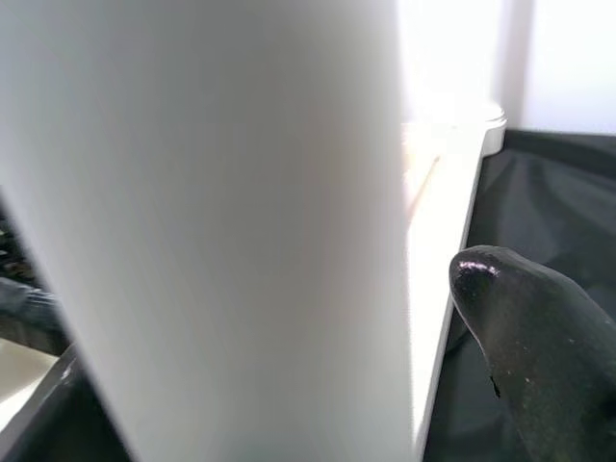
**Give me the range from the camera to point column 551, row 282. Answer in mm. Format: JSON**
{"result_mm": 72}

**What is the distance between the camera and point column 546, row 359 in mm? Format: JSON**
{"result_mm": 65}

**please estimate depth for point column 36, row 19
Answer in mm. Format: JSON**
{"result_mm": 94}

